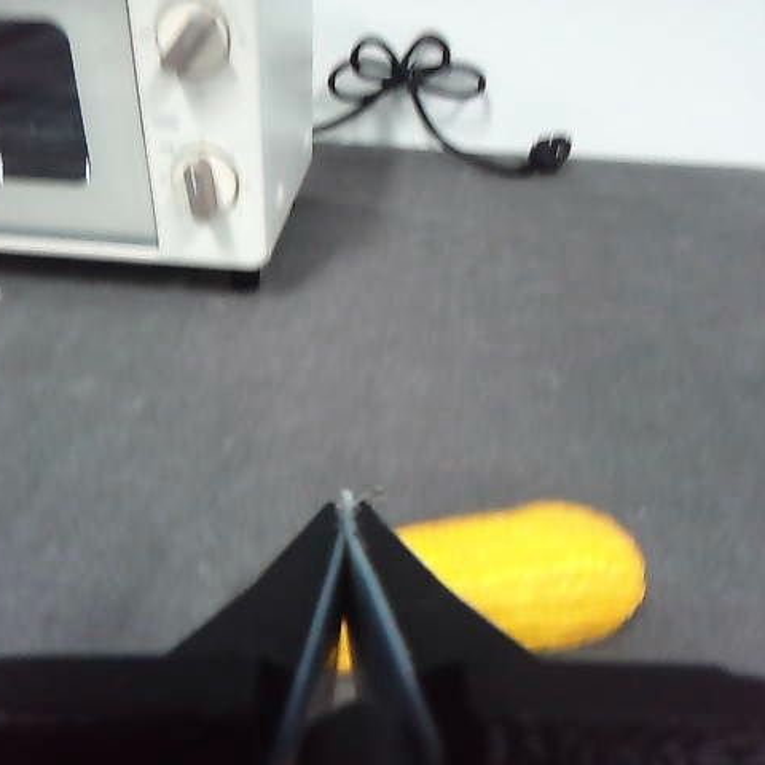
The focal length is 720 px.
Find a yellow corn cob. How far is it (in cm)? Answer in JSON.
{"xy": [550, 569], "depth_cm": 23.3}
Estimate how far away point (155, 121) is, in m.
0.377
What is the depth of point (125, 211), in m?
0.411
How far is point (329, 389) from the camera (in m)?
0.370
